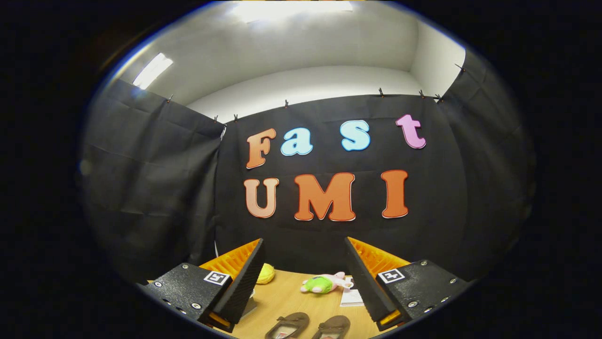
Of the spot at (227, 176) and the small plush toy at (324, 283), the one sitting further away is the spot at (227, 176).
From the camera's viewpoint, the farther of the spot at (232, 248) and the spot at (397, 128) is the spot at (232, 248).
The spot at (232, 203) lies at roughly 1103 mm from the camera.
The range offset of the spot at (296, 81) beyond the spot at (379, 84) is 312 mm.
